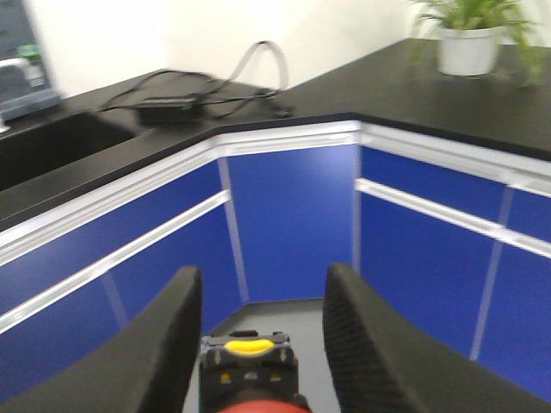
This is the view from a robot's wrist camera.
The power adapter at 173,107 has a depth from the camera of 120.8 cm.
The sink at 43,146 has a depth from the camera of 135.8 cm.
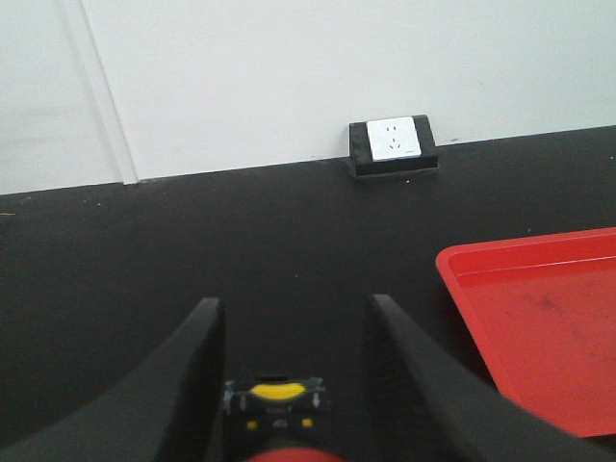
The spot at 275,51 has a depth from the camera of 83.0 cm.
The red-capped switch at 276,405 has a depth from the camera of 10.4 cm.
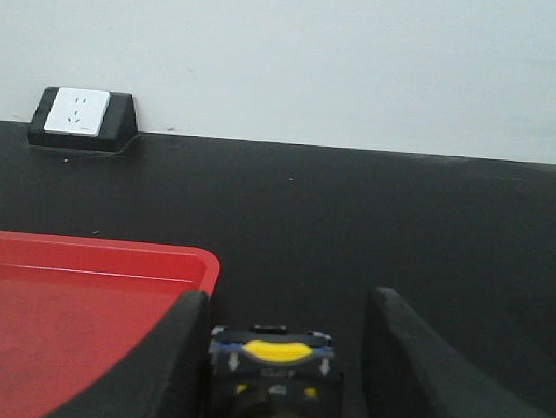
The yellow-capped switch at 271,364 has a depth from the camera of 10.2 cm.
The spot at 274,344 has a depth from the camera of 10.6 cm.
